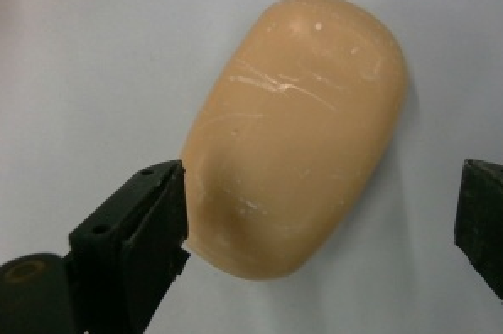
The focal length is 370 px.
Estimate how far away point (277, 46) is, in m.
0.117
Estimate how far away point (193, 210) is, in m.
0.120
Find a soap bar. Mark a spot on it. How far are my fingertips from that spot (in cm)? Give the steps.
Where the fingertips would meet: at (323, 178), depth ~ 11.4 cm
Soap bar: at (292, 129), depth ~ 11.5 cm
Forward = object depth - fingertip depth = 11.5 - 11.4 = 0.1 cm
Right of the fingertips ~ -0.9 cm
Down from the fingertips ~ -1.5 cm
Straight-line distance = sqrt(forward**2 + right**2 + down**2) = sqrt(0.1**2 + (-0.9)**2 + (-1.5)**2) = 1.8 cm
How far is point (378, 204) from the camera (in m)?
0.134
